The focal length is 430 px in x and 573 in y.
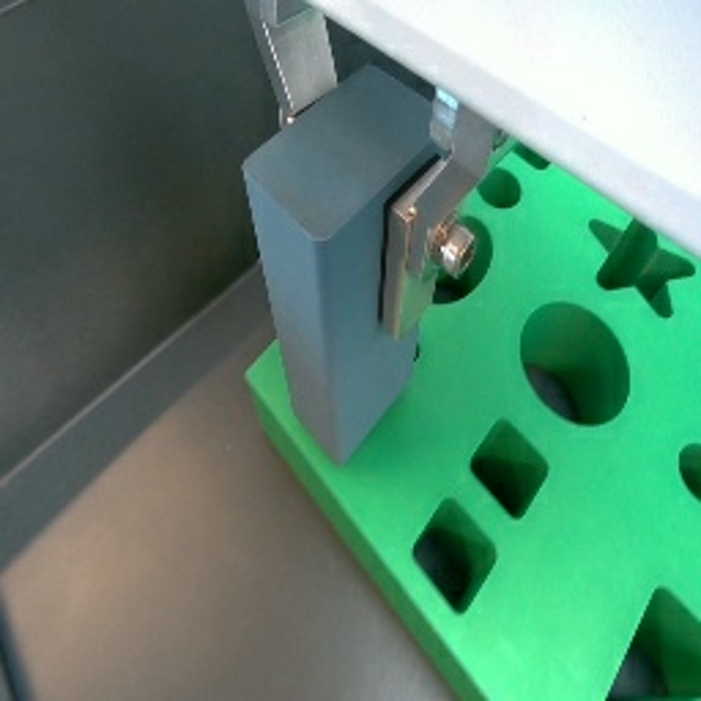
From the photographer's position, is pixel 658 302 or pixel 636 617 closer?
pixel 636 617

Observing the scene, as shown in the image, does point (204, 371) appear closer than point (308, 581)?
No

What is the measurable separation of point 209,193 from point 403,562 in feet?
0.615

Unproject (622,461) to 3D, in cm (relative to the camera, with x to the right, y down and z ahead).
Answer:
(12.5, 3.7, 18.8)

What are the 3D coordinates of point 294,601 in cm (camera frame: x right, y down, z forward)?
(-2.4, 9.3, 21.1)

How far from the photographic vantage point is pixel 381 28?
3.17 inches

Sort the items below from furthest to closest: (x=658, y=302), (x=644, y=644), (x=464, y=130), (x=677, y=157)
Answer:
(x=658, y=302) > (x=644, y=644) > (x=464, y=130) > (x=677, y=157)

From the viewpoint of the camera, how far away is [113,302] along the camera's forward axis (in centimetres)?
23.9

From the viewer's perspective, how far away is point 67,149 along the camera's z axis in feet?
0.653

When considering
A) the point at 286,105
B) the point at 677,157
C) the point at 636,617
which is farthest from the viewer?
the point at 636,617

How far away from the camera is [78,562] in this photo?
8.55 inches

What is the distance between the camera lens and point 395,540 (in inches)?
6.91

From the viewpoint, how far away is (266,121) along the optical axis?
258 millimetres

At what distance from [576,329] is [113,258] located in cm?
25.3

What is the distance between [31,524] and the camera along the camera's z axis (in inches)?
8.84

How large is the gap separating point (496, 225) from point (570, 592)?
0.145m

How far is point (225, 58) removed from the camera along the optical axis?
9.03 inches

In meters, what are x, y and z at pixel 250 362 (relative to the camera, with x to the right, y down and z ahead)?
(-0.056, 0.006, 0.263)

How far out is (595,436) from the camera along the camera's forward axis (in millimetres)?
193

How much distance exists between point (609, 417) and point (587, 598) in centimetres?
7.7

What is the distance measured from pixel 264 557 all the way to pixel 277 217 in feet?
0.505

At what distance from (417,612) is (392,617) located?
0.042m

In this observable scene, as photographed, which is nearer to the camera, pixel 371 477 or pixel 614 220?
pixel 371 477
